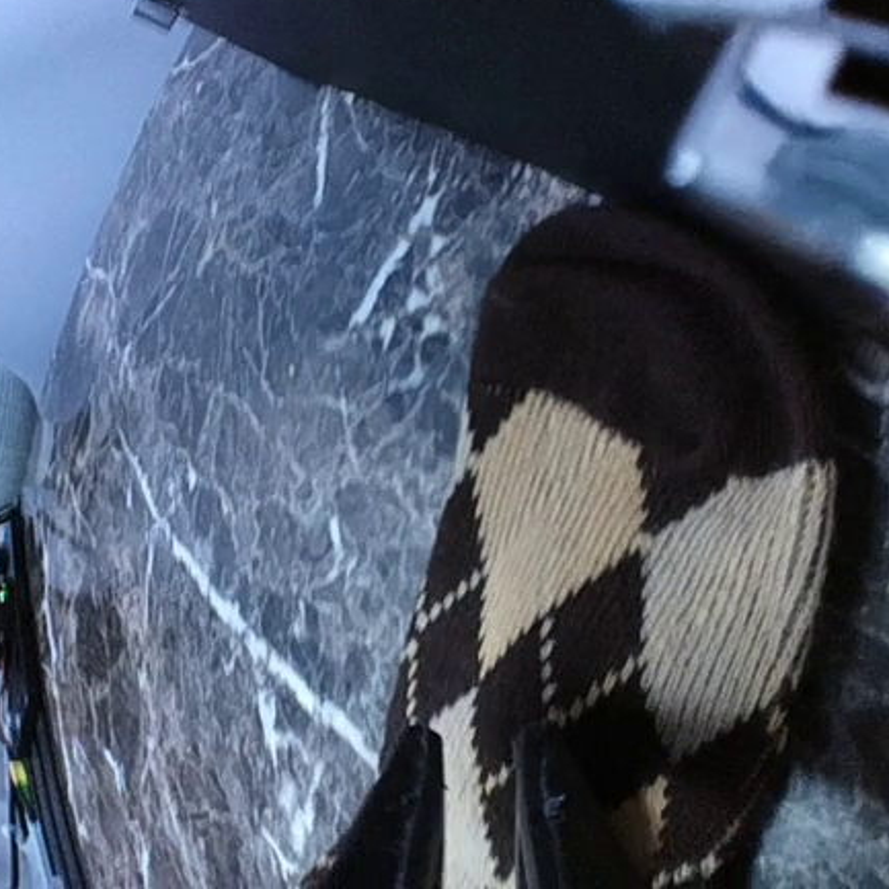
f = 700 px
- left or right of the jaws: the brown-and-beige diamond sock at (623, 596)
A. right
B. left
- A
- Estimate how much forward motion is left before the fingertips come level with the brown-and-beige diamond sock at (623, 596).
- 0.010 m
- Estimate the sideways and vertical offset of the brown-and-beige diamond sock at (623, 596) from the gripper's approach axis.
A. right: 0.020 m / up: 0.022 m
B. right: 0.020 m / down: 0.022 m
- A
